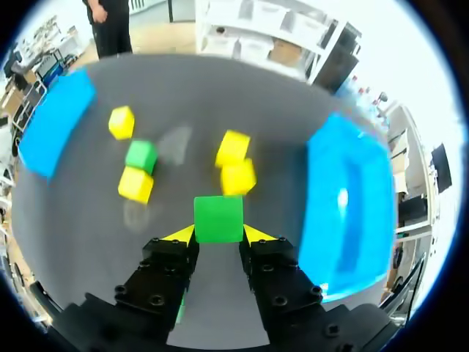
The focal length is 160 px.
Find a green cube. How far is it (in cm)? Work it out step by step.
Pixel: (219, 218)
Edges: (194, 220), (243, 218)
Size in pixels = sqrt((243 - 194)^2 + (220 - 218)^2) = 49 px
True size: about 3.5 cm
Distance = focal length * true size / size in pixels = 160 * 3.5 / 49 = 11.4 cm
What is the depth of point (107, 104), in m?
0.221
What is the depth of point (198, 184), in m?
0.190
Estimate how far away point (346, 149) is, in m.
0.203
